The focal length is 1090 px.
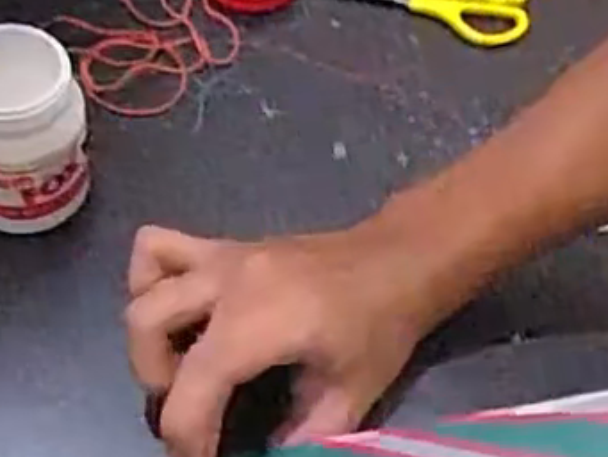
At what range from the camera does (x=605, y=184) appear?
16.52 inches

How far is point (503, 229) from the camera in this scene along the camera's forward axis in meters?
0.43

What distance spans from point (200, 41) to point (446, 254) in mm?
199

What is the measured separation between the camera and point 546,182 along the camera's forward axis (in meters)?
0.42

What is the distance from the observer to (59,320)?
1.538 feet

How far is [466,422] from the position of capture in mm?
394

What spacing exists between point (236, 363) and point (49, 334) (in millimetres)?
127

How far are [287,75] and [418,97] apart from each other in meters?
0.07

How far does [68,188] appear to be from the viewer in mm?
481

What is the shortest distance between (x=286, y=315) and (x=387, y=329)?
60 millimetres

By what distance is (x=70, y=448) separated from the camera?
43.7 centimetres

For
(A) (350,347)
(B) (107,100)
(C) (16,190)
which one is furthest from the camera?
(B) (107,100)

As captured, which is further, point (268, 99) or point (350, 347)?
point (268, 99)

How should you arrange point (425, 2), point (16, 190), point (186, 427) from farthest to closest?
point (425, 2)
point (16, 190)
point (186, 427)

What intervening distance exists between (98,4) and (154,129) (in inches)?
5.20

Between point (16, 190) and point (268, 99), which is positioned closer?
point (16, 190)

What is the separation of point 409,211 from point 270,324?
0.313ft

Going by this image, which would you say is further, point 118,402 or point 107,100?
point 107,100

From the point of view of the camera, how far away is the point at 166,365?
0.41m

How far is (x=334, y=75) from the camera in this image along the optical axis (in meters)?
0.57

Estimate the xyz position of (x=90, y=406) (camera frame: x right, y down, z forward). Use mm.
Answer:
(-89, 74, 449)

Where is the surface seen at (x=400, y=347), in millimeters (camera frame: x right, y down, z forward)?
(38, 47, 437)

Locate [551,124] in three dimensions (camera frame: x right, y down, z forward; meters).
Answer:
(0.094, -0.040, 0.426)
